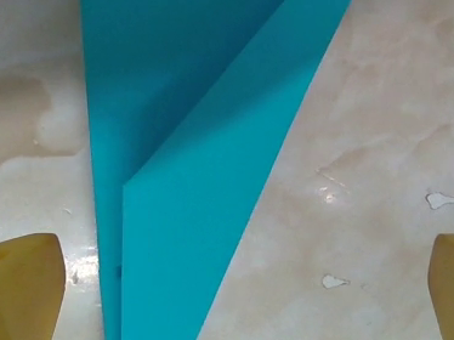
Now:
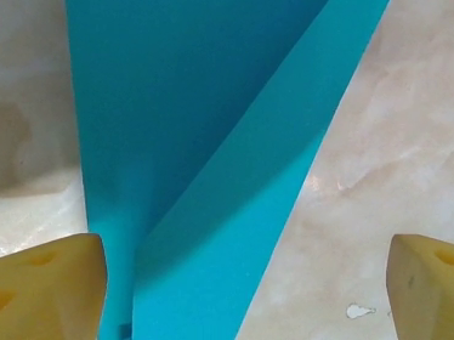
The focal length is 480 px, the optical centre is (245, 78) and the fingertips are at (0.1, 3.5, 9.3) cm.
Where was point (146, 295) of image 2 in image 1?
[133, 235]
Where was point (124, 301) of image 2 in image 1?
[117, 244]
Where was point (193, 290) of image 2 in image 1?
[178, 236]
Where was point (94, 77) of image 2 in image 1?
[101, 56]
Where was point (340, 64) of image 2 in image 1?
[304, 51]
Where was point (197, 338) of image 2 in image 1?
[181, 281]
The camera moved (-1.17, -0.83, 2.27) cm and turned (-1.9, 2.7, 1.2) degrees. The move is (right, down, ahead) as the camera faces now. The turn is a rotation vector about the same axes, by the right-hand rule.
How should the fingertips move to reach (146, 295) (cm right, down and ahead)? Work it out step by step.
In image 1: (133, 235)
Lens distortion: small
Without the rotation = (133, 235) rotated by (1.9, -2.7, -1.2) degrees = (113, 222)
Shift in y = 222 − 295 = -73 px
Pixels from centre = 222 − 78 = 144 px
Depth = (focal length × move down − pixels from centre × move ahead) ÷ shift = (480 × (-0.83) − 144 × 2.27) ÷ (-73) = (-398.4 − 326.88) ÷ (-73) = -725.28 ÷ (-73) = 9.9 cm
Right of the camera = (x − centre x) × depth ÷ focal length = (146 − 245) × 9.9 ÷ 480 = -2.0 cm
Down from the camera = (y − centre y) × depth ÷ focal length = (295 − 78) × 9.9 ÷ 480 = 4.5 cm
From the fingertips = (right, down, depth) − fingertips = (-2.0, 4.5, 9.9) − (0.1, 3.5, 9.3) = (-2.1, 1.0, 0.6) cm
Between the fingers? maybe
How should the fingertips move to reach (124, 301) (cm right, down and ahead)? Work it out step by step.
In image 1: (117, 244)
Lens distortion: small
Without the rotation = (117, 244) rotated by (1.9, -2.7, -1.2) degrees = (97, 231)
Shift in y = 231 − 301 = -70 px
Pixels from centre = 231 − 78 = 153 px
Depth = (focal length × move down − pixels from centre × move ahead) ÷ shift = (480 × (-0.83) − 153 × 2.27) ÷ (-70) = (-398.4 − 347.31) ÷ (-70) = -745.71 ÷ (-70) = 10.7 cm
Right of the camera = (x − centre x) × depth ÷ focal length = (124 − 245) × 10.7 ÷ 480 = -2.7 cm
Down from the camera = (y − centre y) × depth ÷ focal length = (301 − 78) × 10.7 ÷ 480 = 5.0 cm
From the fingertips = (right, down, depth) − fingertips = (-2.7, 5.0, 10.7) − (0.1, 3.5, 9.3) = (-2.8, 1.5, 1.4) cm
Between the fingers? no
